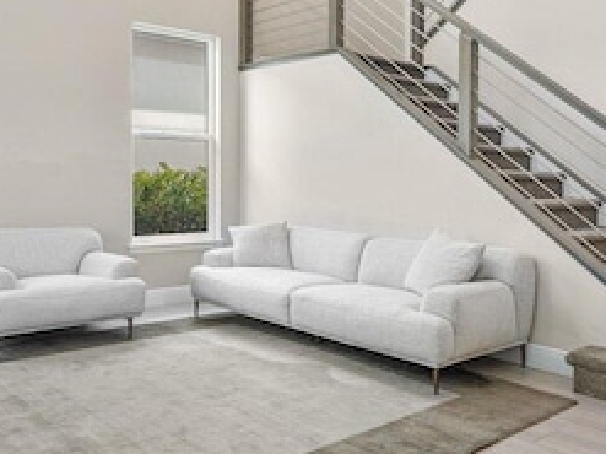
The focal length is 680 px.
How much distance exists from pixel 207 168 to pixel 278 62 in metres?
1.19

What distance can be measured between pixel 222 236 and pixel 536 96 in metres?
2.98

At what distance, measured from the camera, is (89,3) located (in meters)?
5.26

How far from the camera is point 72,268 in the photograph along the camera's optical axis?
198 inches

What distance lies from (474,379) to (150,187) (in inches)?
128

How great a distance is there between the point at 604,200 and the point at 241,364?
2.86 m

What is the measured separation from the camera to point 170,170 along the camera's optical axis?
608 centimetres

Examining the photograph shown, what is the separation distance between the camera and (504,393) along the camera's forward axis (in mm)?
3762

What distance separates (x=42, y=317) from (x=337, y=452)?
87.4 inches

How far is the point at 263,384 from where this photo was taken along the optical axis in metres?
3.82

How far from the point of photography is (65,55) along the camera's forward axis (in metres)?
5.15

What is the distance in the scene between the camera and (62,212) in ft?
17.2

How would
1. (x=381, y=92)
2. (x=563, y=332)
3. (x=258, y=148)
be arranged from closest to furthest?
(x=563, y=332)
(x=381, y=92)
(x=258, y=148)

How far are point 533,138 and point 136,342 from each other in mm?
3453

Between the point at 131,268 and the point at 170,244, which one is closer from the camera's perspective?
the point at 131,268

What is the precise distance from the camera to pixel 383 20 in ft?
24.7

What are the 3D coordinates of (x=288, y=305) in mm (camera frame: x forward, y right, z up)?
(4542, -116, -503)

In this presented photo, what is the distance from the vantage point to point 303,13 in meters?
6.77

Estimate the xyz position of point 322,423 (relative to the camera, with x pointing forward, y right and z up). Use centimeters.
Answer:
(326, 8, -90)

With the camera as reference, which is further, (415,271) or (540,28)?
(540,28)

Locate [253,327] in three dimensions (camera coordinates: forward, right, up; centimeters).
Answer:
(516, -39, -74)

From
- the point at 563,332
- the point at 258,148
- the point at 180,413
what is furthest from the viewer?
the point at 258,148

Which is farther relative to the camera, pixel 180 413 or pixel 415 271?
pixel 415 271
